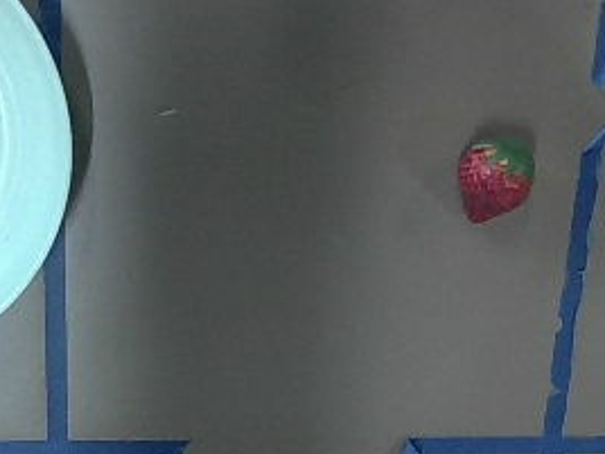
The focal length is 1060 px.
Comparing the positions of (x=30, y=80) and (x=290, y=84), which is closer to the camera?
(x=30, y=80)

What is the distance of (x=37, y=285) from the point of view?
46.9cm

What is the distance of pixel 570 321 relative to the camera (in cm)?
51.5

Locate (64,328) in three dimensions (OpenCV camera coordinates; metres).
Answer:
(-0.109, 0.047, 0.477)

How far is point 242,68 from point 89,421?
0.592ft

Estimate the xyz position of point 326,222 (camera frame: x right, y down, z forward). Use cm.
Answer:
(1.0, -0.2, 48.1)

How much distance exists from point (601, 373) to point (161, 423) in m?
0.210

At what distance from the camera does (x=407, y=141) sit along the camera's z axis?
477 mm

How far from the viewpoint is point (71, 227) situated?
0.464 m

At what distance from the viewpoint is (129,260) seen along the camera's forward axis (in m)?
0.472

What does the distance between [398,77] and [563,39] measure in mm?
72

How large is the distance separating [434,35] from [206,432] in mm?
210

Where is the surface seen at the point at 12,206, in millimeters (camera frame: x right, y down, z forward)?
(-125, -9, 445)

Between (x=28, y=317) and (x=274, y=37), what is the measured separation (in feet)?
0.550

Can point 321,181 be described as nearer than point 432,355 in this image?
Yes

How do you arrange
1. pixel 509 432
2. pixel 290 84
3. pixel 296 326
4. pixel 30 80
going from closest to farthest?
pixel 30 80 < pixel 290 84 < pixel 296 326 < pixel 509 432

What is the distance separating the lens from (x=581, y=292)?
511 millimetres

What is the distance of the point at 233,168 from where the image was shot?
0.468 m

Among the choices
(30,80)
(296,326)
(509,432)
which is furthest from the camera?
(509,432)

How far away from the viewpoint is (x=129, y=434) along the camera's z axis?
1.630 ft

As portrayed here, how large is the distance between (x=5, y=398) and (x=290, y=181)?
6.59 inches

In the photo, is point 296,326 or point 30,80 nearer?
point 30,80

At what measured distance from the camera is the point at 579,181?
0.495m
